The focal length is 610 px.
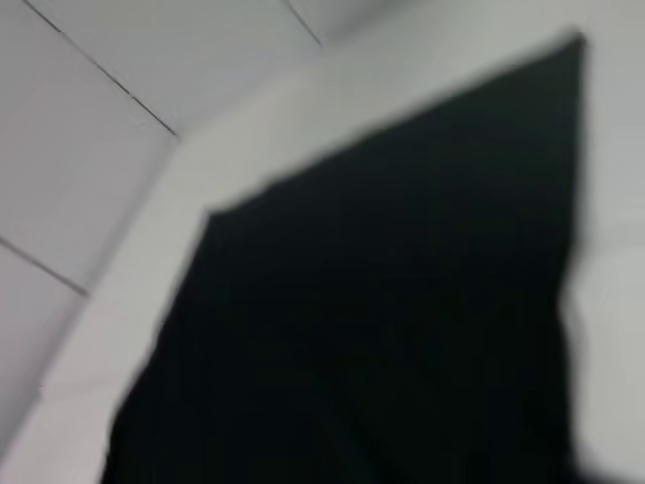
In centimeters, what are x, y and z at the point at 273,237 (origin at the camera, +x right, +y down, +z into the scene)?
(-6.5, -0.7, 71.0)

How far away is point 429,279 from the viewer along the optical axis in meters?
0.481

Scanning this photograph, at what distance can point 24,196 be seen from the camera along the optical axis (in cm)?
101.8

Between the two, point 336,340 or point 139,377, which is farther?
point 139,377

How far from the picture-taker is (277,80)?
109.9cm

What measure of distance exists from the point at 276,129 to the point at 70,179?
1.340 feet

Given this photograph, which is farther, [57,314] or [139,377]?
[57,314]

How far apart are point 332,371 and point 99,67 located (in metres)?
0.904

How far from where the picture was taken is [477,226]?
48.4 centimetres

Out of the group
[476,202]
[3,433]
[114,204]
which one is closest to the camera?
[476,202]

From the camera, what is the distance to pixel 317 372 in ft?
1.645

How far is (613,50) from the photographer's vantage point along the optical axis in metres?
0.515

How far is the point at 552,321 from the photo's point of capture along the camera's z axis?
1.256 ft

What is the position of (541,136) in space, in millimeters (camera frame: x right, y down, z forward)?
(173, -87, 502)

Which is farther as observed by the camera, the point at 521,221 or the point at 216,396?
the point at 216,396

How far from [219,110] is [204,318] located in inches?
24.04

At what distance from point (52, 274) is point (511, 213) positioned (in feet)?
2.685

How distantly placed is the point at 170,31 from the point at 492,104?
2.252ft

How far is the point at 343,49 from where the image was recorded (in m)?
0.970

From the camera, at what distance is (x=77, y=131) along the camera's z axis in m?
1.117

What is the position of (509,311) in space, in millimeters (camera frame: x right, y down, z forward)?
(120, 45, 408)

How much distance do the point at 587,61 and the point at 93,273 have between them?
86.2 centimetres

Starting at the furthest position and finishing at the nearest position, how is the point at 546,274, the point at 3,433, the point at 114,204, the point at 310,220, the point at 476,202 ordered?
the point at 114,204
the point at 3,433
the point at 310,220
the point at 476,202
the point at 546,274
